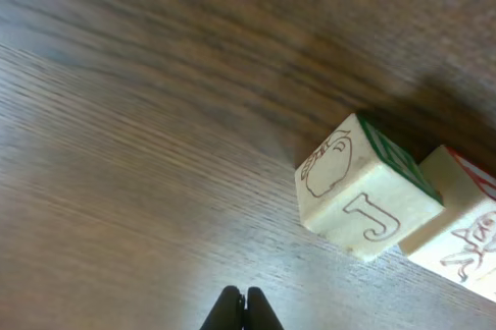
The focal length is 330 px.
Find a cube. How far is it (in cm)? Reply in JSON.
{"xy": [369, 199], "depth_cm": 9.1}
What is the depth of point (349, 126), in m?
0.105
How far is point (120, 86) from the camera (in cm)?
10.7
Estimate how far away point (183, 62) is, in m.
0.102
